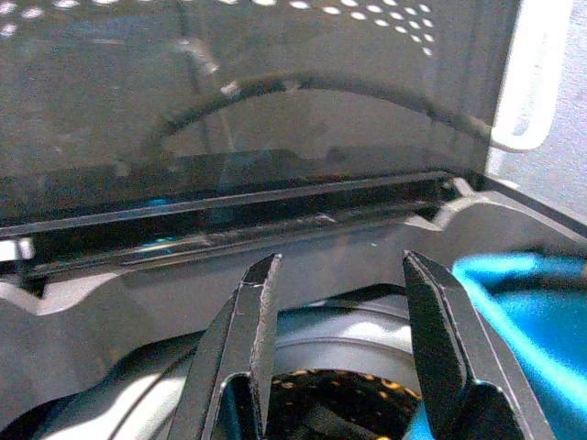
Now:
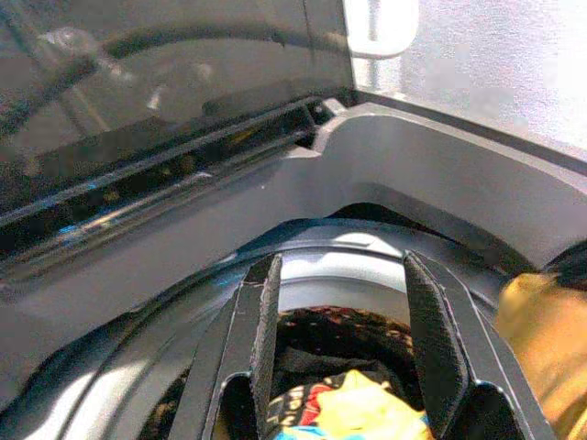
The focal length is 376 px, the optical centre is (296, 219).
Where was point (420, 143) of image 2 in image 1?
[548, 247]
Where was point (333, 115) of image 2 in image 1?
[460, 195]
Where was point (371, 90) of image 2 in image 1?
[501, 180]
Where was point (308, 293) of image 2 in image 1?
[371, 360]
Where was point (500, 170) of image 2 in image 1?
out of view
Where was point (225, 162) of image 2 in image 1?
[348, 212]
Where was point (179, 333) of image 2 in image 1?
hidden
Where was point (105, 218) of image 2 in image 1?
[232, 234]
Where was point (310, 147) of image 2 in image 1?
[431, 219]
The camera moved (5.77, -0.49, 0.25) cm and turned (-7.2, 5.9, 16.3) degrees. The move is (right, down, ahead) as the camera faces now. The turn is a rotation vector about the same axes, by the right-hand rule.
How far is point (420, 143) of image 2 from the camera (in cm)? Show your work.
In image 1: (548, 247)
Lens distortion: small
With the camera's turn undone = (548, 247) rotated by (7.2, -5.9, -16.3) degrees = (489, 137)
Parallax in x = 489 - 420 = 69 px
Pixels from centre = 489 - 296 = 193 px
Depth = (focal length * move right - pixels from centre * move ahead) / parallax = (376 * 5.77 - 193 * 0.25) / 69 = (2169.52 - 48.25) / 69 = 2121.27 / 69 = 30.7 cm
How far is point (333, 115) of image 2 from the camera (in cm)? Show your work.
In image 1: (460, 195)
Lens distortion: small
With the camera's turn undone = (460, 195) rotated by (7.2, -5.9, -16.3) degrees = (400, 110)
Parallax in x = 400 - 333 = 67 px
Pixels from centre = 400 - 296 = 104 px
Depth = (focal length * move right - pixels from centre * move ahead) / parallax = (376 * 5.77 - 104 * 0.25) / 67 = (2169.52 - 26) / 67 = 2143.52 / 67 = 32.0 cm
